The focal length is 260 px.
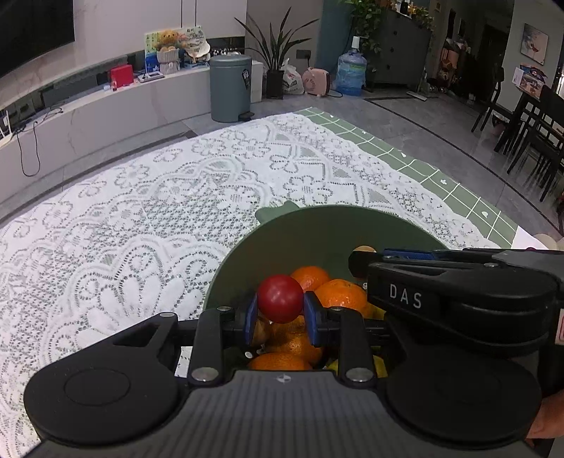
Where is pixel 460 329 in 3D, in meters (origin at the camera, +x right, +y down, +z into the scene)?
(0.056, 0.030, 0.065)

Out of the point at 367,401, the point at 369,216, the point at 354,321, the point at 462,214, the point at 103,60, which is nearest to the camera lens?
the point at 367,401

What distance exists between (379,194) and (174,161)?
0.319 metres

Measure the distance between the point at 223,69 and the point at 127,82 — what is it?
592 millimetres

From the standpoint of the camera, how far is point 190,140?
0.444 meters

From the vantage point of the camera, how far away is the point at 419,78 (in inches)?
104.64

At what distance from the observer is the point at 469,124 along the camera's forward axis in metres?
2.299

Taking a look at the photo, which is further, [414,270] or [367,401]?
[414,270]

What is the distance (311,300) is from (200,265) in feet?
0.529

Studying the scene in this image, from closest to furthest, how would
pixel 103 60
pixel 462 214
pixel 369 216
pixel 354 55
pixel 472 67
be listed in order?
pixel 369 216 < pixel 462 214 < pixel 103 60 < pixel 354 55 < pixel 472 67

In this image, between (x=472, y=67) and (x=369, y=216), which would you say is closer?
(x=369, y=216)

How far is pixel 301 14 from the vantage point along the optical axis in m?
1.607

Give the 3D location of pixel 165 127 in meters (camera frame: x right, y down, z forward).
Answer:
(-0.723, -0.661, 1.403)

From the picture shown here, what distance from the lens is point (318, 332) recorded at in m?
0.098

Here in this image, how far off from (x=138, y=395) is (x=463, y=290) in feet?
0.306

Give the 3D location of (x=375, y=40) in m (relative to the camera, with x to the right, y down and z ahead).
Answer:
(0.901, -1.898, 1.925)

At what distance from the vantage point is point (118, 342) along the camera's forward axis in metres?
0.071

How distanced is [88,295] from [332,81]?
2560mm

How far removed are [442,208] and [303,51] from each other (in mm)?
2220

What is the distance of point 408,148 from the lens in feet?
4.781

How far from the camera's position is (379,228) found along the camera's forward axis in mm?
212

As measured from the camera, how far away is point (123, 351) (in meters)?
0.062

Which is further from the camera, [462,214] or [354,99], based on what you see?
[354,99]
